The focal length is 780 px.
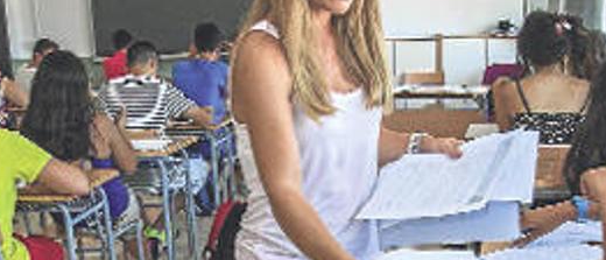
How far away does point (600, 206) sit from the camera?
1525mm

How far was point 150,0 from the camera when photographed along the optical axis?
860 centimetres

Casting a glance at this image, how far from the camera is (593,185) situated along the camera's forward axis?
1.52 metres

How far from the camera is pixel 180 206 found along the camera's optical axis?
4.99 m

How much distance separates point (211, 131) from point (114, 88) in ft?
2.05

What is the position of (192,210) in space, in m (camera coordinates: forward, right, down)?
(3.95, -0.56, 0.41)

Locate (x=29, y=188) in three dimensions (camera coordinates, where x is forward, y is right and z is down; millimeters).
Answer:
(2847, -1009, 216)

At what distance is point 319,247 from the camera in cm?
98

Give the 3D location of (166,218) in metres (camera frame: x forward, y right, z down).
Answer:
(3.46, -0.61, 0.40)

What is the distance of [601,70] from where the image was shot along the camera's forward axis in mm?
2677

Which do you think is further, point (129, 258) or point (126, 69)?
point (126, 69)

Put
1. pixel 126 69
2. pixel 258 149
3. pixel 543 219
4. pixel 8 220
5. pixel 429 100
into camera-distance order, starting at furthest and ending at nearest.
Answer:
pixel 429 100, pixel 126 69, pixel 8 220, pixel 543 219, pixel 258 149

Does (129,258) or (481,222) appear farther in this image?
(129,258)

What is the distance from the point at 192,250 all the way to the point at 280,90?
2971mm

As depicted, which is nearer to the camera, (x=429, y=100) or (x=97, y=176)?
(x=97, y=176)

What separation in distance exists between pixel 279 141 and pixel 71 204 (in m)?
2.18

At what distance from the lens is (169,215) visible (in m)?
3.48

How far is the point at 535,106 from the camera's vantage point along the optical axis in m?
3.50

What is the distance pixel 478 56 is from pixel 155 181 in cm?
506

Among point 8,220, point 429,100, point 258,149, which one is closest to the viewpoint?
point 258,149

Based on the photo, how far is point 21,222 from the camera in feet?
16.4

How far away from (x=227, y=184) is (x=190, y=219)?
4.81 ft

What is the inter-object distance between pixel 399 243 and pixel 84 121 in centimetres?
238
